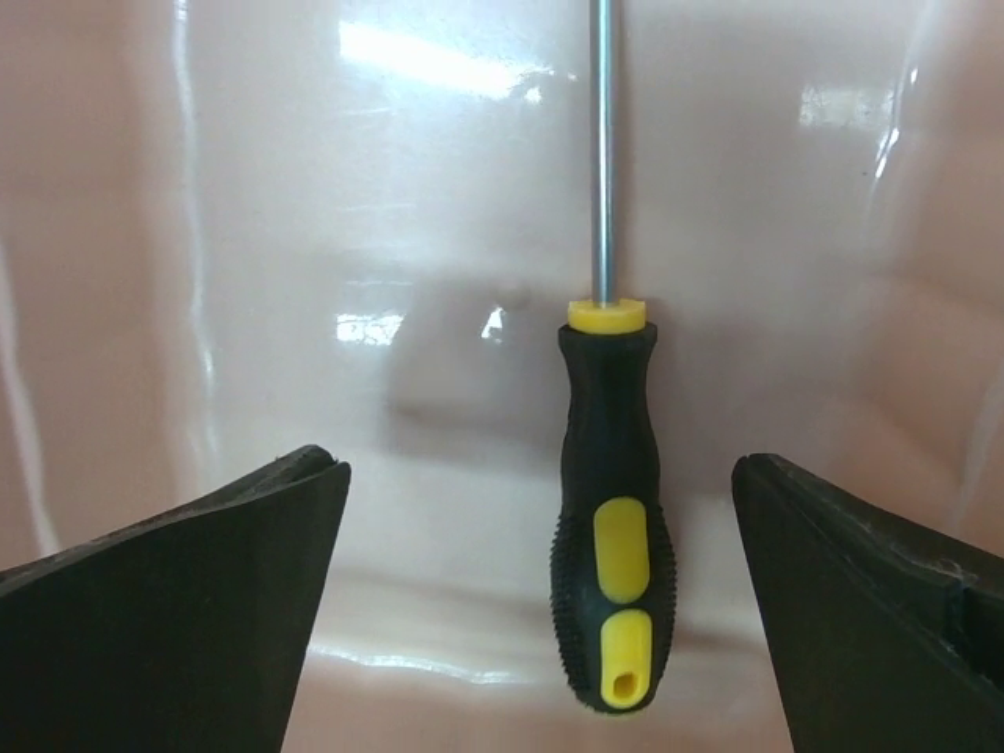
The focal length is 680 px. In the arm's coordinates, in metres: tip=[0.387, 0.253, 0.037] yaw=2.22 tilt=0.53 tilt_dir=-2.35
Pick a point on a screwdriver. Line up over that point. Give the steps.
Screwdriver: at (612, 557)
Where the gripper would land: (545, 418)
Offset right in the image ~ 0.018 m
Offset up in the image ~ -0.023 m
Image right, in the arm's axes = (cos(yaw), sin(yaw)) = (cos(2.22), sin(2.22)) = (-0.605, 0.797)
Image up, in the arm's axes = (-sin(yaw), cos(yaw)) = (-0.797, -0.605)
Move = offset right * image right + offset up * image up = 0.018 * (-0.605, 0.797) + (-0.023) * (-0.797, -0.605) = (0.007, 0.028) m
New position = tip + move = (0.387, 0.253) + (0.007, 0.028) = (0.394, 0.281) m
Distance to move = sqrt(0.007**2 + 0.028**2) = 0.029 m
Lined up before moving (within 0.02 m)? 0.029 >= 0.02, so no
